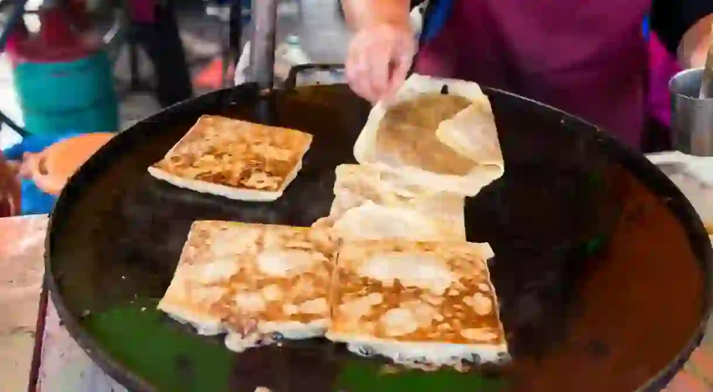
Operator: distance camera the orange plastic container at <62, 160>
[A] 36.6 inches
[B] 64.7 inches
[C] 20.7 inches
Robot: [B]
